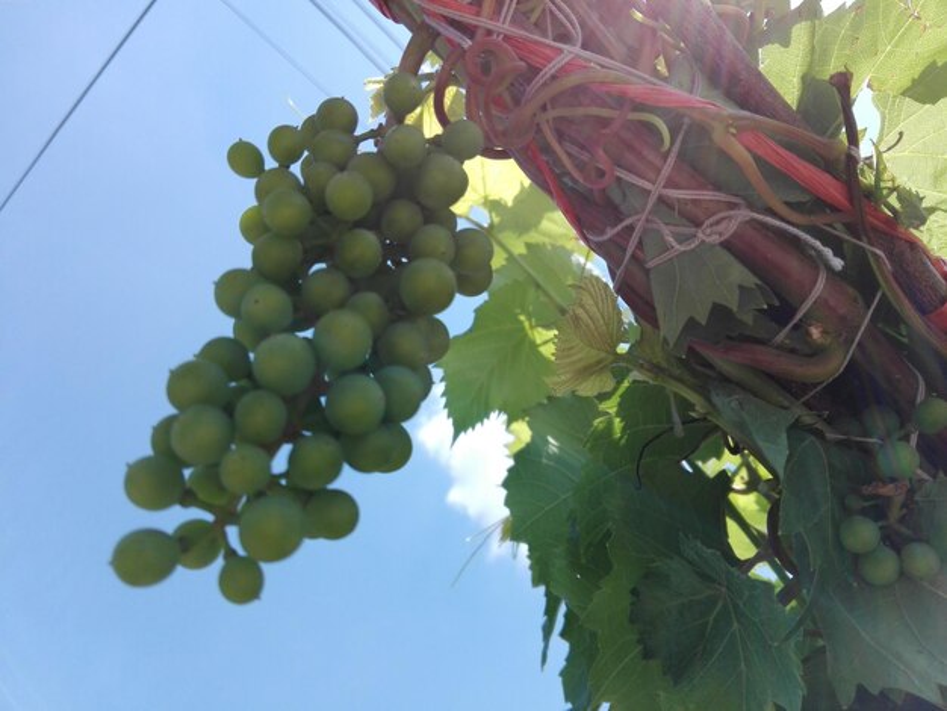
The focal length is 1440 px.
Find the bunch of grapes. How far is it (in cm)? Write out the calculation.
Pixel: (312, 341)
Endpoints: (198, 568), (421, 91)
Size in pixels = √((421 − 198)² + (568 − 91)²) = 527 px
True size ≈ 13.3 cm
Distance from the camera = focal length × true size / size in pixels = 1440 × 13.3 / 527 = 36.3 cm
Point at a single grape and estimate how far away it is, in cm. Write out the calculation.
Pixel: (145, 557)
Endpoints: (112, 568), (179, 546)
Size in pixels = √((179 − 112)² + (568 − 546)²) = 71 px
True size ≈ 1.6 cm
Distance from the camera = focal length × true size / size in pixels = 1440 × 1.6 / 71 = 32.5 cm
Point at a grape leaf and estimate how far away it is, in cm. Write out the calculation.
Pixel: (587, 341)
Endpoints: (577, 394), (599, 279)
Size in pixels = √((599 − 577)² + (394 − 279)²) = 117 px
True size ≈ 4.1 cm
Distance from the camera = focal length × true size / size in pixels = 1440 × 4.1 / 117 = 50.5 cm
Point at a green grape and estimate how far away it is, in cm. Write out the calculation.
Pixel: (378, 448)
Endpoints: (345, 454), (410, 443)
Size in pixels = √((410 − 345)² + (454 − 443)²) = 66 px
True size ≈ 1.6 cm
Distance from the camera = focal length × true size / size in pixels = 1440 × 1.6 / 66 = 34.9 cm
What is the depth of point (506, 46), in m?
0.41
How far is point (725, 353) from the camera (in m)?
0.45
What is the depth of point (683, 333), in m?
0.45
